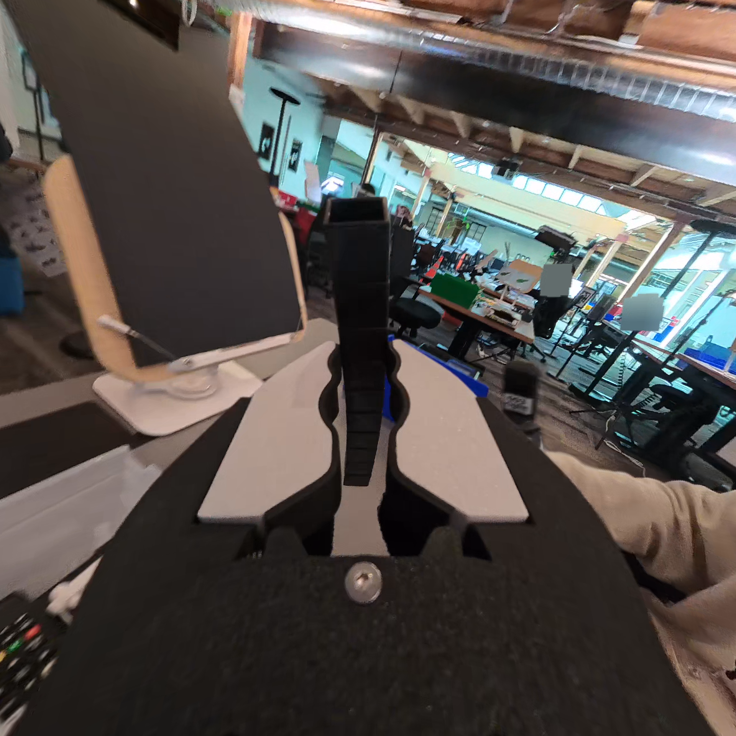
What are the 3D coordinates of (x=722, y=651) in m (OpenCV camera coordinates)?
(0.434, 0.347, 0.378)

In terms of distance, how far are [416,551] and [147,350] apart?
1.290 ft

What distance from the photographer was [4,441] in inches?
14.05

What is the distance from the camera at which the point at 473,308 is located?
202.4 centimetres

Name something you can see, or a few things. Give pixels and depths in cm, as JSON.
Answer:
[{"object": "long black square tube", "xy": [360, 303], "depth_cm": 11.1}, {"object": "white stand", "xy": [146, 405], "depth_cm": 46.9}]

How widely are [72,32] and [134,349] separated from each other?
0.342 metres

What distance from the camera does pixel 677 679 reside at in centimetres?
4.3

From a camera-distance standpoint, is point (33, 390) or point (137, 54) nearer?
point (137, 54)

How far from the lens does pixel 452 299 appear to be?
1918 millimetres

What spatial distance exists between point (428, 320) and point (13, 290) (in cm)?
234.7

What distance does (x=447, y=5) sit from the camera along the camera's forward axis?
337.7 cm

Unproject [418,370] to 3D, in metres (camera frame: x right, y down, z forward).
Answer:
(0.018, 0.001, 0.106)

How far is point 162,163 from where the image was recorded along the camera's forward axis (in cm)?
38.0

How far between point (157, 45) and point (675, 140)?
462.3 cm

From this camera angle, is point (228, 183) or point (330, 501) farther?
point (228, 183)

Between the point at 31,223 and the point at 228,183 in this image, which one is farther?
the point at 31,223

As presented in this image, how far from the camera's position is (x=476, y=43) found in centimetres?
305.5

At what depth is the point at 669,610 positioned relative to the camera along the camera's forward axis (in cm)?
44.8
